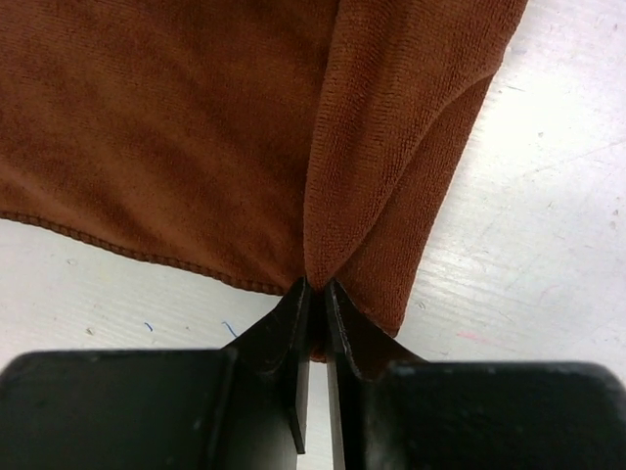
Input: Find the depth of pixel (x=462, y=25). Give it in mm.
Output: Approximately 122mm.
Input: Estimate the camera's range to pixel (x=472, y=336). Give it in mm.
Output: I'd estimate 170mm.
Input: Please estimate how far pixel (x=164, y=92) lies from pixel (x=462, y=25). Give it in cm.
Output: It comes to 11.1cm.
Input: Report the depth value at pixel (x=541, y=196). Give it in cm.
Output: 15.3cm.
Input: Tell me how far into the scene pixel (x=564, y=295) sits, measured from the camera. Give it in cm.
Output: Its depth is about 16.2cm.
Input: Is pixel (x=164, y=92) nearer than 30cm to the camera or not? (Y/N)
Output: Y
